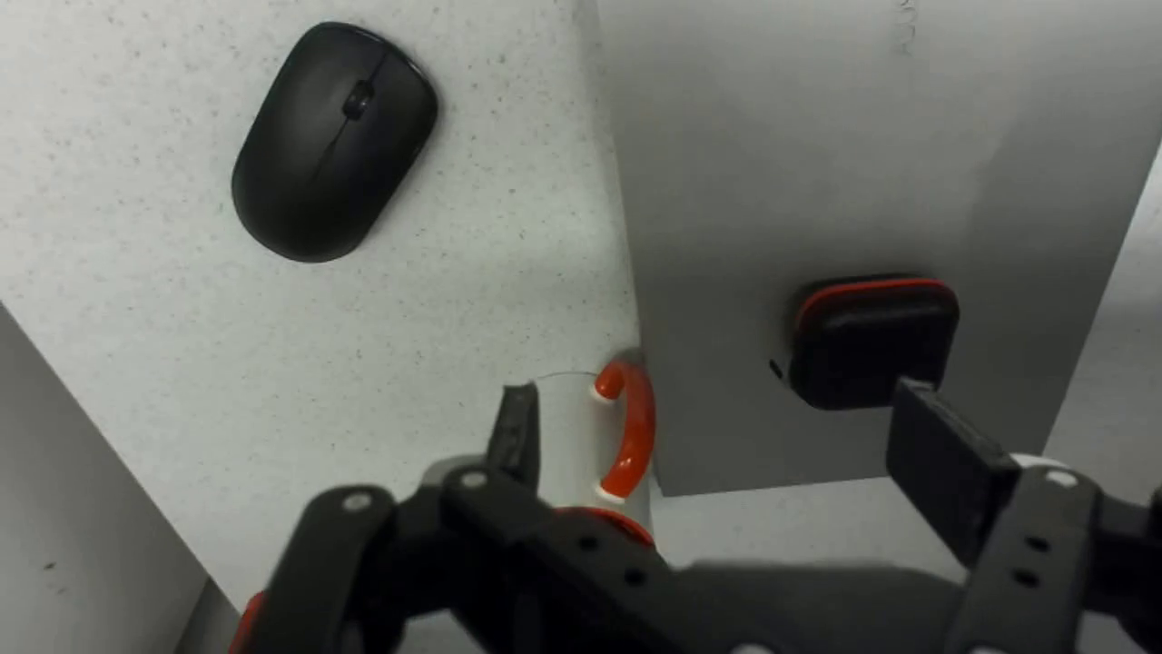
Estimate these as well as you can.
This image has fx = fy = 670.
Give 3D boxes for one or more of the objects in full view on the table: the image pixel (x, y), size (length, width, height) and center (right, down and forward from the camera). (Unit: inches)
- black computer mouse: [347, 114]; [4.2, 2.4, 1.0]; [-4.3, -3.1, 11.6] in

